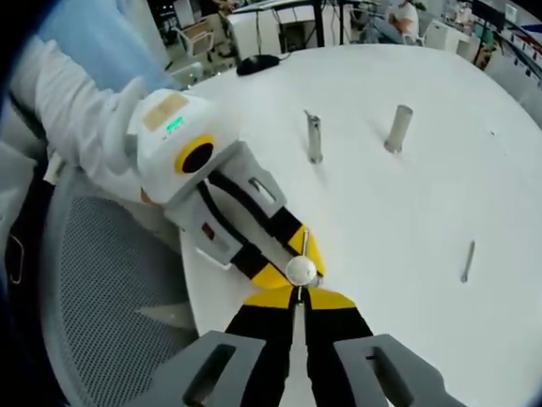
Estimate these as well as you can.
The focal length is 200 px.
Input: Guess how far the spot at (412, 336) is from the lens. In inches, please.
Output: 4.6 inches.
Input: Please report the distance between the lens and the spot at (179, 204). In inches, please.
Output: 5.4 inches.
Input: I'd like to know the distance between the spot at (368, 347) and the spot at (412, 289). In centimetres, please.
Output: 13.7 centimetres.
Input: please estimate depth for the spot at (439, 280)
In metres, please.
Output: 0.135 metres.
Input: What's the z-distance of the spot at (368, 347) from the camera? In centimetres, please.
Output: 5.2 centimetres.
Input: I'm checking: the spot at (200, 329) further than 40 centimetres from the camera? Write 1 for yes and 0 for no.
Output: 0
